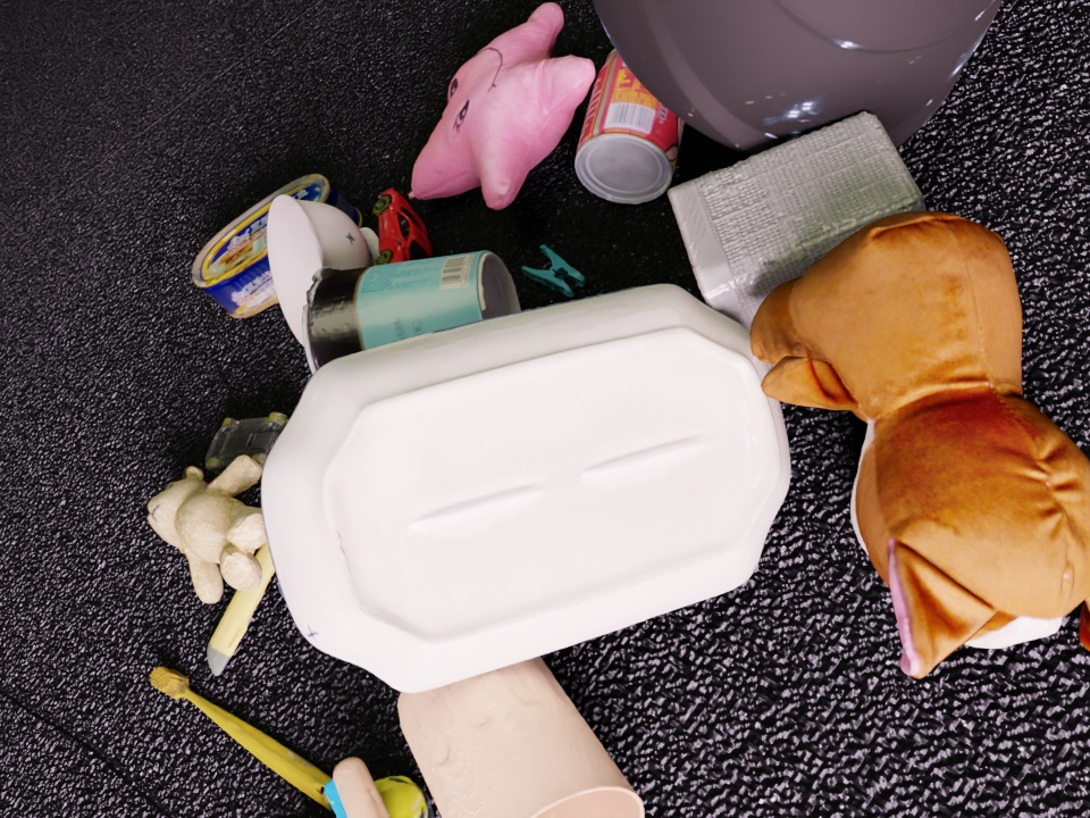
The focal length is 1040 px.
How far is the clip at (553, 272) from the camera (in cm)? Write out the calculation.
Opposite edges: (539, 248), (585, 285)
Actual size ≈ 4.0 cm
Apparent size = √((585 − 539)² + (285 − 248)²) = 59 px
Depth = focal length × actual size / apparent size = 1040 × 4.0 / 59 = 70.5 cm
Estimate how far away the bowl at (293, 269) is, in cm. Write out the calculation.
Opposite edges: (307, 200), (307, 347)
Actual size ≈ 11.2 cm
Apparent size = 347 − 200 = 147 px
Depth = focal length × actual size / apparent size = 1040 × 11.2 / 147 = 79.2 cm
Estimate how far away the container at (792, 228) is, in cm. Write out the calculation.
Opposite edges: (690, 264), (911, 176)
Actual size ≈ 12.9 cm
Apparent size = √((911 − 690)² + (264 − 176)²) = 238 px
Depth = focal length × actual size / apparent size = 1040 × 12.9 / 238 = 56.4 cm
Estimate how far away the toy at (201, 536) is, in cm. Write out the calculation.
Opposite edges: (201, 471), (201, 601)
Actual size ≈ 8.8 cm
Apparent size = 601 − 471 = 130 px
Depth = focal length × actual size / apparent size = 1040 × 8.8 / 130 = 70.4 cm
